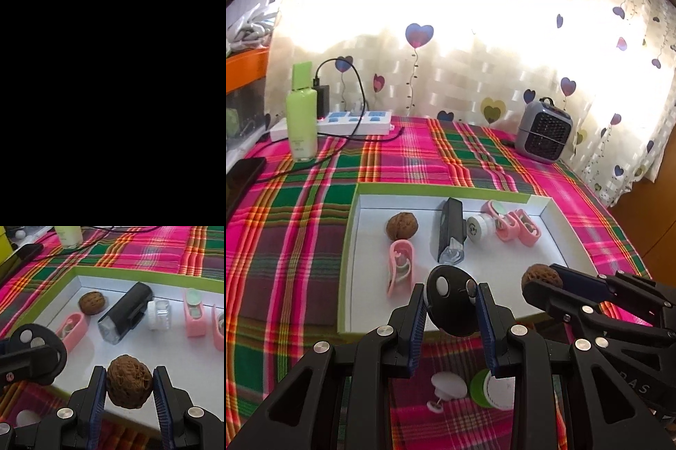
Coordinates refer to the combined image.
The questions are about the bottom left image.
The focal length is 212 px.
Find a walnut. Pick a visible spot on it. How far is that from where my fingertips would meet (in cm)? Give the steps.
Where the fingertips would meet: at (129, 377), depth ≈ 12.9 cm
Walnut: at (92, 302), depth ≈ 22.3 cm
Forward = object depth - fingertip depth = 22.3 - 12.9 = 9.4 cm
Right of the fingertips ≈ -3.8 cm
Down from the fingertips ≈ -5.5 cm
Distance = √(forward² + right² + down²) = √(9.4² + (-3.8)² + (-5.5)²) = 11.5 cm
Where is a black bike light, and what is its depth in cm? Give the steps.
Location: (129, 310)
Edge pixels: (102, 337), (151, 289)
Apparent span = √((151 - 102)² + (337 - 289)²) = 69 px
Physical span ≈ 7.0 cm
Distance = focal length · physical span / apparent span = 212 · 7.0 / 69 = 21.5 cm
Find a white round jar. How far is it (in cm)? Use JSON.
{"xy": [158, 314], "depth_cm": 18.8}
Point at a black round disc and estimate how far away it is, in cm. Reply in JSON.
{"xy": [38, 350], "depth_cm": 12.6}
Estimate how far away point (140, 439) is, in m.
0.138
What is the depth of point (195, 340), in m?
0.188
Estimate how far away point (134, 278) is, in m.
0.232
